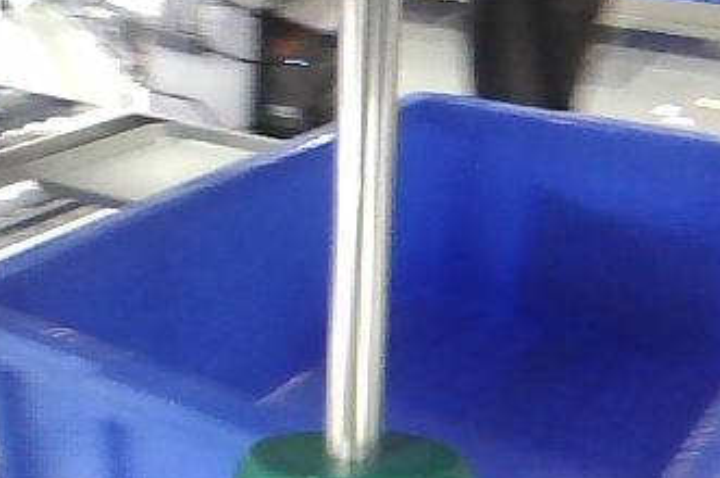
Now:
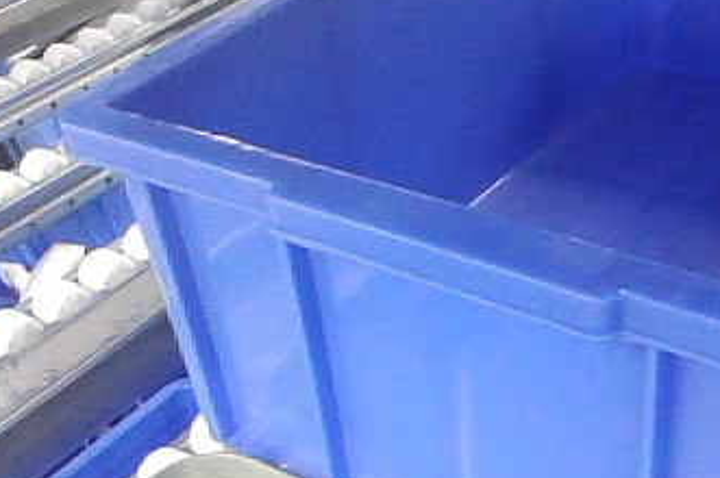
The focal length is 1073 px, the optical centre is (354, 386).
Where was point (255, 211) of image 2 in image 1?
[82, 390]
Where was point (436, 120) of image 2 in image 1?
[242, 327]
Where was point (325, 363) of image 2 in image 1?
out of view
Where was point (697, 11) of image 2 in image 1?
[464, 258]
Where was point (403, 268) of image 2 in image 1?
[192, 438]
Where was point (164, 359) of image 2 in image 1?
out of view
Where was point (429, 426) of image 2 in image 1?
out of view
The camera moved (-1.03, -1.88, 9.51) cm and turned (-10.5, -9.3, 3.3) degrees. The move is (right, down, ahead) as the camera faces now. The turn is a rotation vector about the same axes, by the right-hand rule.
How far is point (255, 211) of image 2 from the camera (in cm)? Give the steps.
Same point in image 1: (82, 390)
Lens distortion: small
Without the rotation = (82, 390) rotated by (10.5, 9.3, -3.3) degrees = (254, 204)
Parallax in y = 204 - 211 = -7 px, too small to triangulate
Estimated depth ≈ 35.1 cm
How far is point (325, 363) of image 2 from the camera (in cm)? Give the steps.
Same point in image 1: out of view, so can't triangulate
Estimated depth ≈ 40.3 cm
